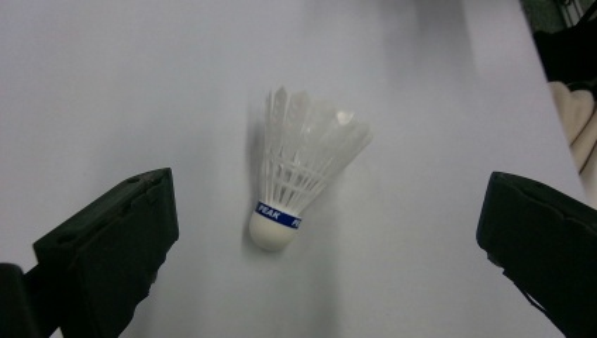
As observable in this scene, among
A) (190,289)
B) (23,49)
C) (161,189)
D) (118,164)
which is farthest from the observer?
(23,49)

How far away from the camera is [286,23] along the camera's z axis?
23.6 cm

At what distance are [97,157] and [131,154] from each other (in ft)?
0.066

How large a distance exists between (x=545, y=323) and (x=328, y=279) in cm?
12.5

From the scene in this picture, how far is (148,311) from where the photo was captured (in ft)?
0.525

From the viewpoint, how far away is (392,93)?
0.219 m

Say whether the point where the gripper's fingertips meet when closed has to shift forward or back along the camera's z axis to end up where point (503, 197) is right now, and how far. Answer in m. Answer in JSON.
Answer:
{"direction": "back", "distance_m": 0.033}

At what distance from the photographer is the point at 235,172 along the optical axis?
0.191 m

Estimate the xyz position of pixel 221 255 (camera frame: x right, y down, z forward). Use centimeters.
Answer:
(-4.4, 4.9, 17.3)

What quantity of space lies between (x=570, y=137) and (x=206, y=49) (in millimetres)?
324

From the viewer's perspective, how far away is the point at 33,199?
17.6 cm

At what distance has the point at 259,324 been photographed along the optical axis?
0.162 metres

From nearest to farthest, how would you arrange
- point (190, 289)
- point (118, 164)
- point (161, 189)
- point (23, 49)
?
1. point (161, 189)
2. point (190, 289)
3. point (118, 164)
4. point (23, 49)

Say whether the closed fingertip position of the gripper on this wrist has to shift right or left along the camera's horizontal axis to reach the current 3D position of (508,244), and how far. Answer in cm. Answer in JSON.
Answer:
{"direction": "right", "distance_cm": 4.4}

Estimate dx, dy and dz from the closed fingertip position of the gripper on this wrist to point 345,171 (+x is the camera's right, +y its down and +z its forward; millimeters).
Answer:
(20, -1, 85)

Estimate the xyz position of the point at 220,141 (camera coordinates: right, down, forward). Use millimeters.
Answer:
(-51, -18, 198)

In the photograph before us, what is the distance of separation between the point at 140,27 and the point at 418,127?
0.707 feet

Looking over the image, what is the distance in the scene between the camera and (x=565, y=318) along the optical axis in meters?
0.066

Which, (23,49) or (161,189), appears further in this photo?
(23,49)

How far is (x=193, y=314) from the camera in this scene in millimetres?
161

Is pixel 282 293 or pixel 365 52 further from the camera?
pixel 365 52

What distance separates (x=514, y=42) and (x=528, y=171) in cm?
11.0

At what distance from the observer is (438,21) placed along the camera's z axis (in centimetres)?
24.5

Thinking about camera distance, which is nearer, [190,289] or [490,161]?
[190,289]

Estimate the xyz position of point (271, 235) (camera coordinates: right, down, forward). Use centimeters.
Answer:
(-1.4, 3.4, 15.7)

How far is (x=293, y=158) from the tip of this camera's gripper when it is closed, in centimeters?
4.2

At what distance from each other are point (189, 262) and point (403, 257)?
0.403ft
